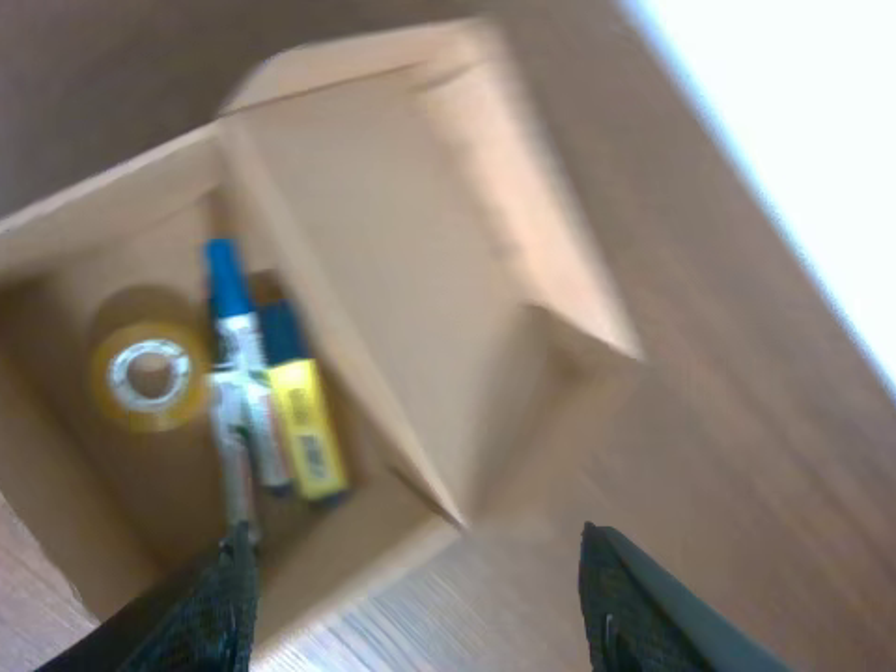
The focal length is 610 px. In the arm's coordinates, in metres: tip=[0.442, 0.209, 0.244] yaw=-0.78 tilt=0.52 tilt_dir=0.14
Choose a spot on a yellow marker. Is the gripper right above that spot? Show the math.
Yellow marker: at (297, 391)
Where the gripper would land: (278, 389)
Error right in the image ≈ 0.010 m
Error up in the image ≈ -0.001 m
Image right, in the arm's axes = (cos(yaw), sin(yaw)) = (cos(-0.78), sin(-0.78)) = (0.711, -0.703)
Image up, in the arm's axes = (-sin(yaw), cos(yaw)) = (0.703, 0.711)
Move = error right · image right + error up · image up = 0.010 · (0.711, -0.703) + (-0.001) · (0.703, 0.711) = (0.006, -0.008) m
Target = tip + move = (0.442, 0.209) + (0.006, -0.008) = (0.448, 0.201) m
Distance to move = √(0.006² + (-0.008)²) = 0.010 m
Lined up (within 0.02 m)? 0.010 < 0.02, so yes
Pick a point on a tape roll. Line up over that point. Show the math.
Tape roll: at (152, 366)
Where the gripper would land: (278, 389)
Error right in the image ≈ -0.063 m
Error up in the image ≈ 0.011 m
Image right, in the arm's axes = (cos(yaw), sin(yaw)) = (cos(-0.78), sin(-0.78)) = (0.711, -0.703)
Image up, in the arm's axes = (-sin(yaw), cos(yaw)) = (0.703, 0.711)
Move = error right · image right + error up · image up = -0.063 · (0.711, -0.703) + 0.011 · (0.703, 0.711) = (-0.037, 0.052) m
Target = tip + move = (0.442, 0.209) + (-0.037, 0.052) = (0.405, 0.261) m
Distance to move = √((-0.037)² + 0.052²) = 0.064 m
Lined up before moving (within 0.02 m)? 0.064 ≥ 0.02, so no
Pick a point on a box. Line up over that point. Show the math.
Box: at (366, 167)
Where the gripper would land: (278, 389)
Error right in the image ≈ 0.032 m
Error up in the image ≈ 0.104 m
Image right, in the arm's axes = (cos(yaw), sin(yaw)) = (cos(-0.78), sin(-0.78)) = (0.711, -0.703)
Image up, in the arm's axes = (-sin(yaw), cos(yaw)) = (0.703, 0.711)
Move = error right · image right + error up · image up = 0.032 · (0.711, -0.703) + 0.104 · (0.703, 0.711) = (0.096, 0.051) m
Target = tip + move = (0.442, 0.209) + (0.096, 0.051) = (0.538, 0.260) m
Distance to move = √(0.096² + 0.051²) = 0.109 m
Lined up before moving (within 0.02 m)? 0.109 ≥ 0.02, so no
